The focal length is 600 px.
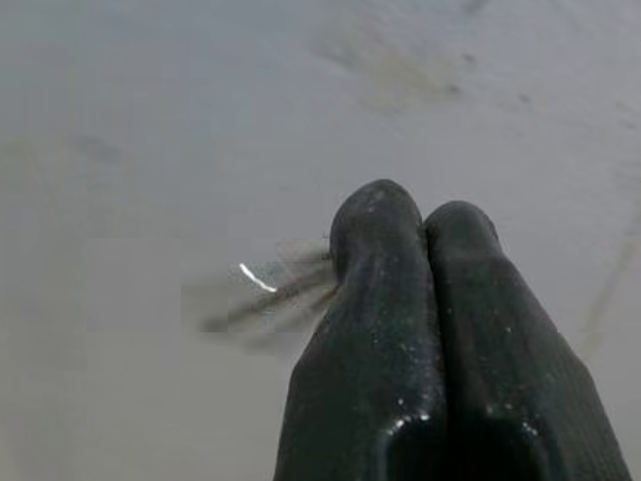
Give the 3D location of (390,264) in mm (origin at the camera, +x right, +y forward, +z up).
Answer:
(9, 74, -3)

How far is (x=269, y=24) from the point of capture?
0.478m

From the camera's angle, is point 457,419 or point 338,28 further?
point 338,28

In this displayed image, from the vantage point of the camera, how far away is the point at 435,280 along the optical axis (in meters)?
0.076

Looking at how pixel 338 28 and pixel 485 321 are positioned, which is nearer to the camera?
pixel 485 321

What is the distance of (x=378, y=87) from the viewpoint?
0.478 m

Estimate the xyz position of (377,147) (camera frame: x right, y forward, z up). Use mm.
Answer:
(48, 498, 78)

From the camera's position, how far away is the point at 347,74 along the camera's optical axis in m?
0.479

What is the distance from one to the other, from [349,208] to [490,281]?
1.41 inches

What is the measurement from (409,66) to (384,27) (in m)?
0.036

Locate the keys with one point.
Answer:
(259, 289)

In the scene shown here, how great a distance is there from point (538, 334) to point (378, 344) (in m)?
0.018

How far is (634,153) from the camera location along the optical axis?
450mm

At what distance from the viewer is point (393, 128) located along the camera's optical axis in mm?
488

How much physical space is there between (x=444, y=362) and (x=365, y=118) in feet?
1.448

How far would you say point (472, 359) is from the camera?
0.061 meters

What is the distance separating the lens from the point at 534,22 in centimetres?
43.1
